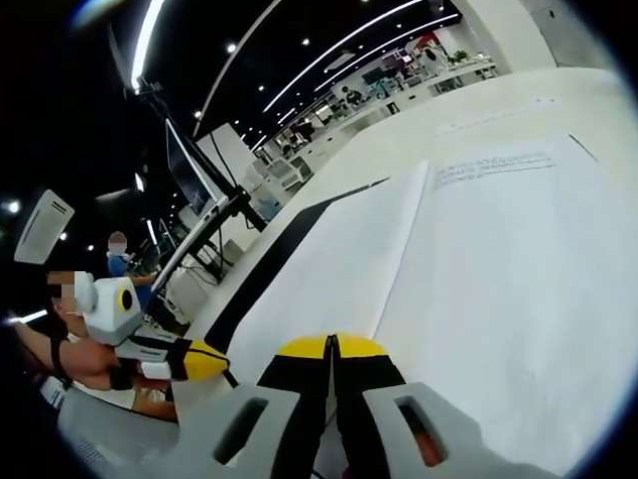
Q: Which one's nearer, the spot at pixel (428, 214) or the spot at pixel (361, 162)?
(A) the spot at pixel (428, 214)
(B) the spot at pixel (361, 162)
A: (A) the spot at pixel (428, 214)
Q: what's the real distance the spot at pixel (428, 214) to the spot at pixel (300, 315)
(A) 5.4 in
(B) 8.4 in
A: (A) 5.4 in
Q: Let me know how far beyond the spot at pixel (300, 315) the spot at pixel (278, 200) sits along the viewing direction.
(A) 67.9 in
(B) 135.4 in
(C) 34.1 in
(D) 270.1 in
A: (B) 135.4 in
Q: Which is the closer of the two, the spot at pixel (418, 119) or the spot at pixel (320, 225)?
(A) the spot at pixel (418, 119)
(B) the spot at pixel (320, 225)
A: (B) the spot at pixel (320, 225)
